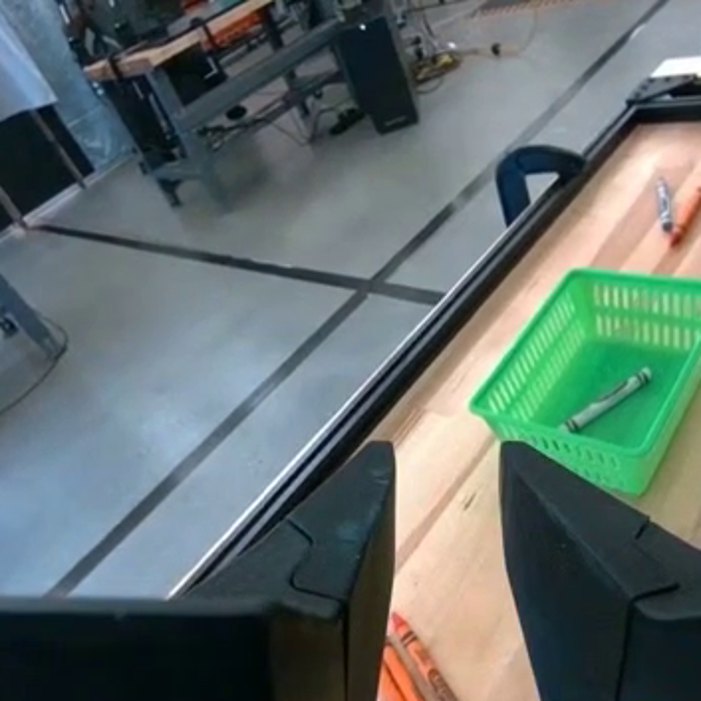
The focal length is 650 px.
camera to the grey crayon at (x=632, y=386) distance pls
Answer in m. around 0.432 metres
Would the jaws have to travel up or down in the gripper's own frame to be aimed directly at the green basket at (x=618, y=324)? down
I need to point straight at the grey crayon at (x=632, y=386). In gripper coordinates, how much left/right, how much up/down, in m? right 0.148 metres / down 0.107 metres
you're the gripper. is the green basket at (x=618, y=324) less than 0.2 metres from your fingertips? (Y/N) N
